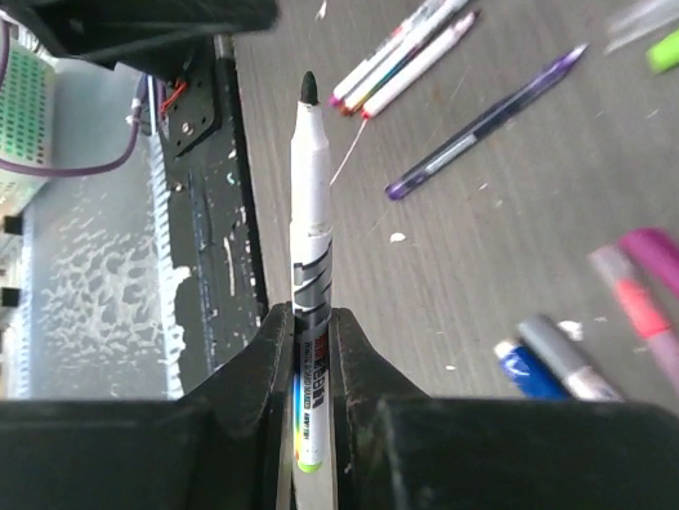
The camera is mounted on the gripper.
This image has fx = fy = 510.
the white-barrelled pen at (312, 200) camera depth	4.2 inches
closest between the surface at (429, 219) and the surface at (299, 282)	The surface at (299, 282)
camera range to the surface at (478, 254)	10.2 inches
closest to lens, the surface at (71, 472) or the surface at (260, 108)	The surface at (71, 472)
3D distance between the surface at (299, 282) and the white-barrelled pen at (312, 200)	0.9 inches
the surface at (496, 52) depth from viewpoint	10.6 inches
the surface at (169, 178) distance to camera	18.6 inches
